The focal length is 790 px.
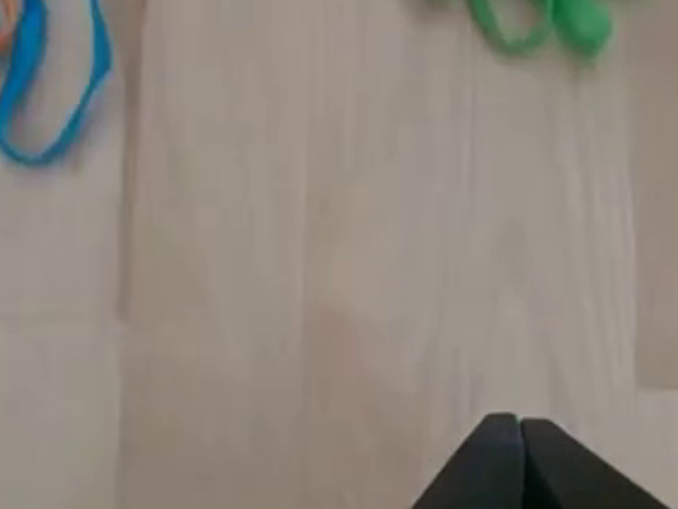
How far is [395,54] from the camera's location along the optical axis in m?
0.23

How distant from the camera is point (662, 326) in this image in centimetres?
21.1

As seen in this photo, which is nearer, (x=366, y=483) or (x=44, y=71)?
(x=366, y=483)

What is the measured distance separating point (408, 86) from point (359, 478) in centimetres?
11.1

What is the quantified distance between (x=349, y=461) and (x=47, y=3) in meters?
0.15

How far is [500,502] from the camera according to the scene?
0.245 ft

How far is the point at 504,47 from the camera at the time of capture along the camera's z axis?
230 millimetres

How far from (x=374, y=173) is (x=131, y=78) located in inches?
2.83

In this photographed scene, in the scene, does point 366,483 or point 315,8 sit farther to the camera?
point 315,8

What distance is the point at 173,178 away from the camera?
0.23 m

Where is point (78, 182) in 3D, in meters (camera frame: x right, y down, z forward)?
(-0.069, -0.019, 0.226)

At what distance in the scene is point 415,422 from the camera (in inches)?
8.19

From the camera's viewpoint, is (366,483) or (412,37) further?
(412,37)

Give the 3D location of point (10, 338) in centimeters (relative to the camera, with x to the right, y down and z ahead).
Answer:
(-8.4, 2.2, 21.7)

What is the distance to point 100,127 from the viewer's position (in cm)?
22.9

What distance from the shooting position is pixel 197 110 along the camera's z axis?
0.23m

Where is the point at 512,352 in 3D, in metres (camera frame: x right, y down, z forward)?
(0.048, 0.027, 0.211)

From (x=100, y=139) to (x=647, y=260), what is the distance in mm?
156

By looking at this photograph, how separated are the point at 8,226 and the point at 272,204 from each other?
7.0 cm

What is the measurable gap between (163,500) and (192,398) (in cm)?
2.7

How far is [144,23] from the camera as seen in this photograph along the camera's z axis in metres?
0.24
